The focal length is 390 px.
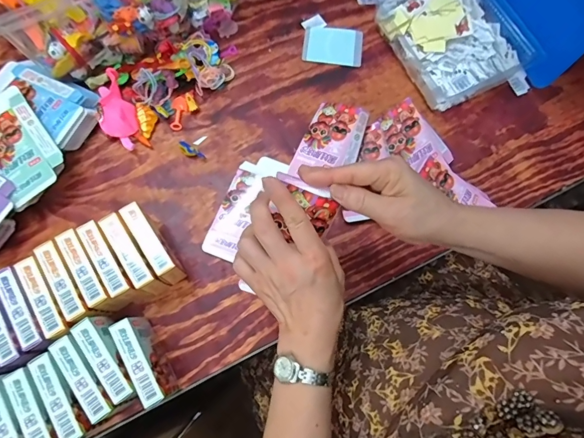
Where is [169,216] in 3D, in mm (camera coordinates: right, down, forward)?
(-161, -3, 512)

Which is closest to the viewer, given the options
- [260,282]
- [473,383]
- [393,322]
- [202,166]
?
[473,383]

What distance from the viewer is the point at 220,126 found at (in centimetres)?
55.0

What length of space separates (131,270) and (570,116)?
633 mm

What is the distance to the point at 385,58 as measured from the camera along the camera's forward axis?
583mm

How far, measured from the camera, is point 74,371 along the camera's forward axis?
40.1 cm

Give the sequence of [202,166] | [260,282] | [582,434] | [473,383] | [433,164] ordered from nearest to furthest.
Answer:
1. [582,434]
2. [473,383]
3. [260,282]
4. [433,164]
5. [202,166]

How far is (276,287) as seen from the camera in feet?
1.120

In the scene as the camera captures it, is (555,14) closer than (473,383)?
No

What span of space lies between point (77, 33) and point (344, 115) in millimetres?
366

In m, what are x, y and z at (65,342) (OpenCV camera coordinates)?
(-0.235, 0.129, 0.409)

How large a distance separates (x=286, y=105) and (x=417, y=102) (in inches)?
7.56

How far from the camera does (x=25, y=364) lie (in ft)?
1.327

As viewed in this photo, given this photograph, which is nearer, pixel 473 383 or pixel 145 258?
pixel 473 383

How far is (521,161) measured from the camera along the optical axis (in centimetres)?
52.4

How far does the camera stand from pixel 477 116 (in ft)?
1.795

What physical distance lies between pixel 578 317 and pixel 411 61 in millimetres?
424

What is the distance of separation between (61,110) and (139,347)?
33.2 cm

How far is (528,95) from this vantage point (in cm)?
56.0

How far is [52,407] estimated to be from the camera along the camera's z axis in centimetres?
39.1

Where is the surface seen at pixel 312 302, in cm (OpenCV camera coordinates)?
(1.8, 7.3, 33.4)

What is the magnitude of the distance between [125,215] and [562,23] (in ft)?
1.996

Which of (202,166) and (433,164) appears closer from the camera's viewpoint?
(433,164)
